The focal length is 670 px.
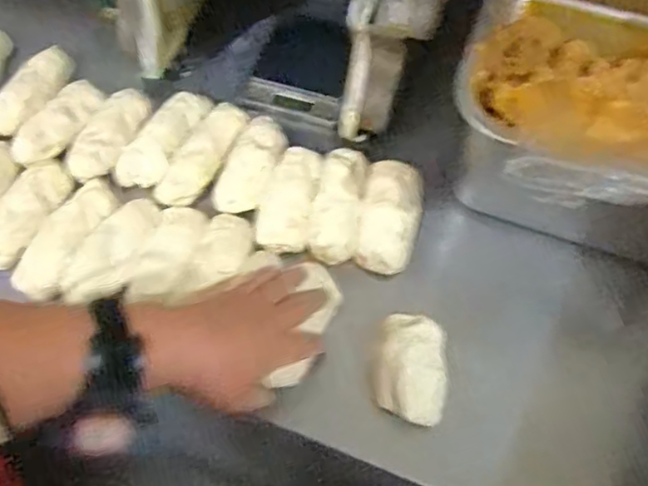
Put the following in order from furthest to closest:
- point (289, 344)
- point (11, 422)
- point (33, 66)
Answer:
point (33, 66), point (289, 344), point (11, 422)

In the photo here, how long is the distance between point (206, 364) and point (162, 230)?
0.184 m

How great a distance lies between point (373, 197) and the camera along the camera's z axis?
61.9 centimetres

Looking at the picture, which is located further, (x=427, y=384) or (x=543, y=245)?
(x=543, y=245)

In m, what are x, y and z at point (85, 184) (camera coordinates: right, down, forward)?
(-0.229, -0.056, 0.630)

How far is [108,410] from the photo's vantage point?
0.433m

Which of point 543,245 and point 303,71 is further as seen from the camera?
point 303,71

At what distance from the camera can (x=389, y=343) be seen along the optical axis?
1.788 feet

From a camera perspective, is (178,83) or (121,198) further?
(178,83)

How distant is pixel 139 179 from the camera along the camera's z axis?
640 mm

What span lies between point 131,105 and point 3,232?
173 millimetres

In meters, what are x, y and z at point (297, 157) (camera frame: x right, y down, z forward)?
(-0.026, -0.083, 0.645)

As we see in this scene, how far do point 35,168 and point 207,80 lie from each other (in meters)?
0.215

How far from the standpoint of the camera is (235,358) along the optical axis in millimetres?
479

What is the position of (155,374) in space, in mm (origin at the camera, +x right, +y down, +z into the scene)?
(-114, 89, 445)

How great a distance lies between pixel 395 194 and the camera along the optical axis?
61.6 centimetres

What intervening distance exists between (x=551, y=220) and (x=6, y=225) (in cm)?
50.2

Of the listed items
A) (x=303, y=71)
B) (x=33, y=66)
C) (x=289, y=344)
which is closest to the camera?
(x=289, y=344)

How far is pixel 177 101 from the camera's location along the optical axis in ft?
2.193

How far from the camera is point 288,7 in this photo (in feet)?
2.395

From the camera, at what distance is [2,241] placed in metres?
0.591

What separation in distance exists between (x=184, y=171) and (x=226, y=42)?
7.29 inches

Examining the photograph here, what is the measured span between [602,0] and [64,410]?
2.256 ft
